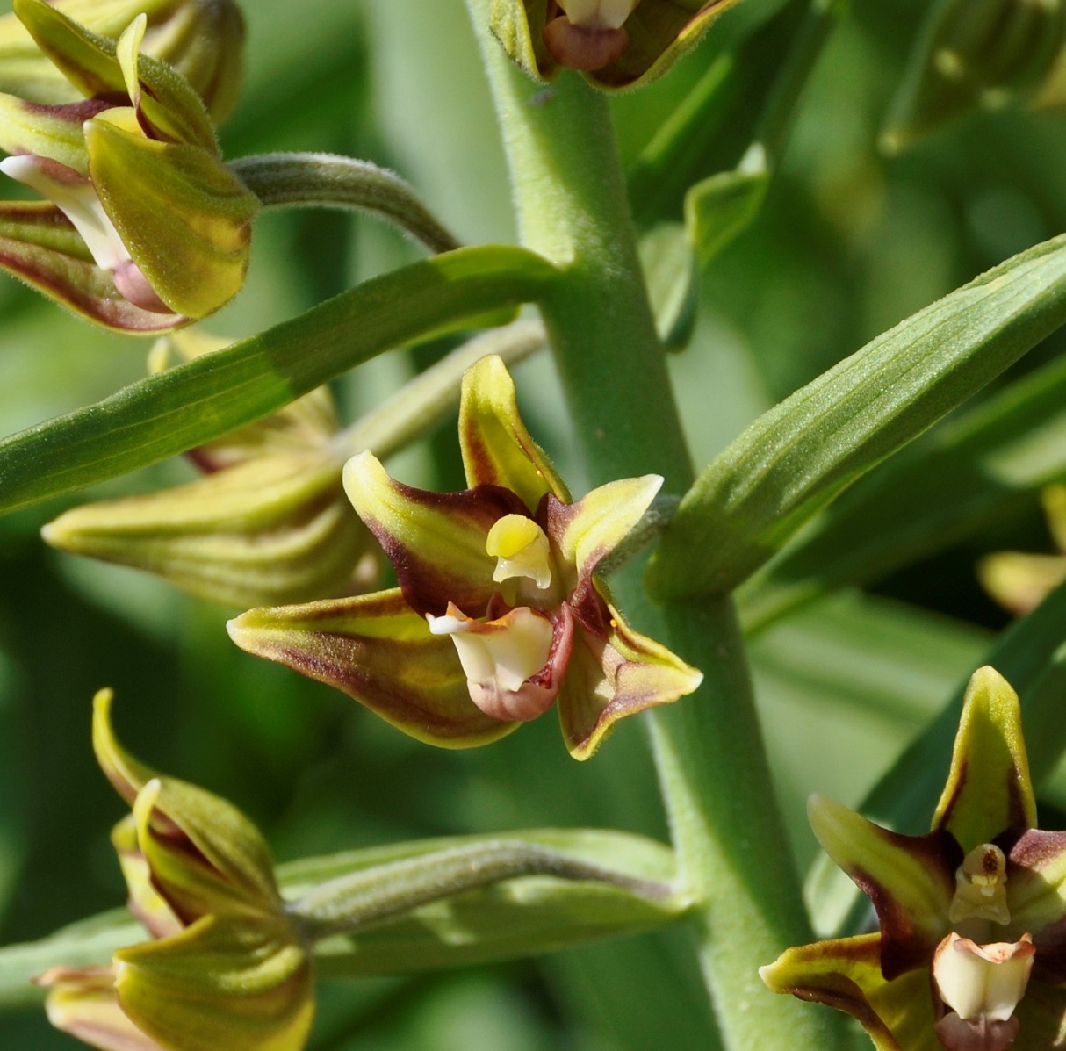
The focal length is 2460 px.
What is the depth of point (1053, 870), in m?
0.14
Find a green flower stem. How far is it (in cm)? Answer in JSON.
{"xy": [443, 884], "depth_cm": 16.3}
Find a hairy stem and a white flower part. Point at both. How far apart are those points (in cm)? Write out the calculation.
Hairy stem: at (340, 190), depth ≈ 15.9 cm
White flower part: at (501, 660), depth ≈ 14.1 cm
Offset in the image plane ≈ 3.1 cm
Depth offset = 15.9 - 14.1 = 1.8 cm
Straight-line distance = √(offset in the image plane² + depth offset²) = √(3.1² + 1.8²) = 3.6 cm
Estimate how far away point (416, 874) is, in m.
0.16
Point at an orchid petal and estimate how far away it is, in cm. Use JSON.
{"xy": [237, 533], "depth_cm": 17.8}
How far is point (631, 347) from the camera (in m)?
0.16
